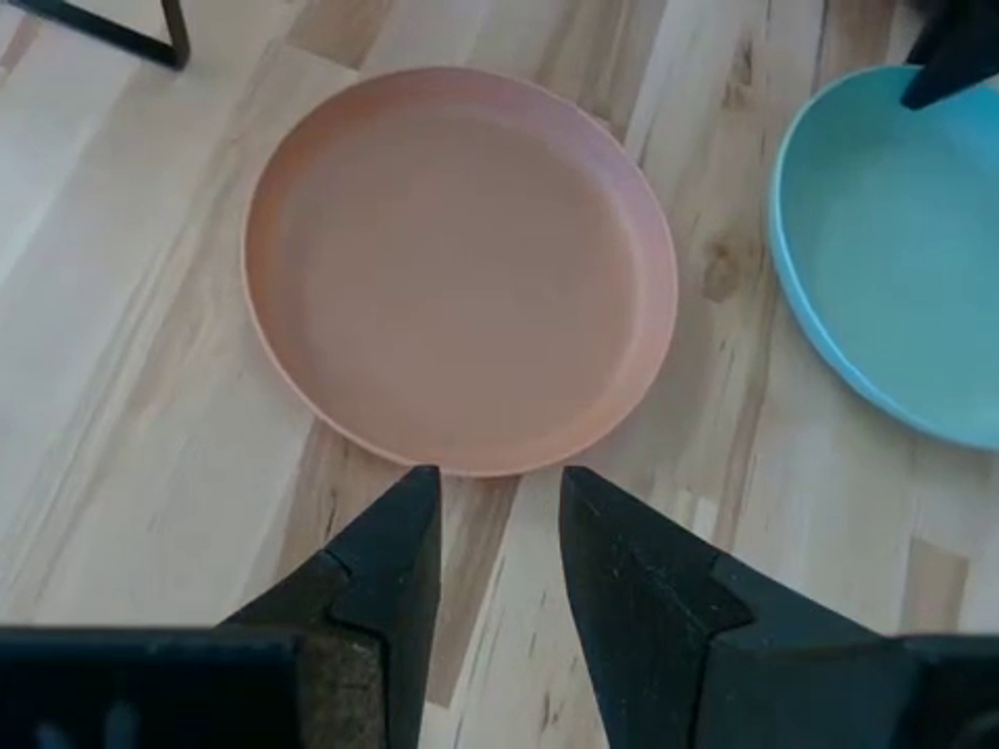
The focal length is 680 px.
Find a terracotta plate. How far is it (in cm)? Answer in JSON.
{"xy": [458, 252], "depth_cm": 30.7}
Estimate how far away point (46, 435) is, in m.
0.256
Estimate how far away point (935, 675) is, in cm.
3.7
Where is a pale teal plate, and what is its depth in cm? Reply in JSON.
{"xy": [939, 207], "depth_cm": 36.2}
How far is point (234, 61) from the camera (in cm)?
31.3
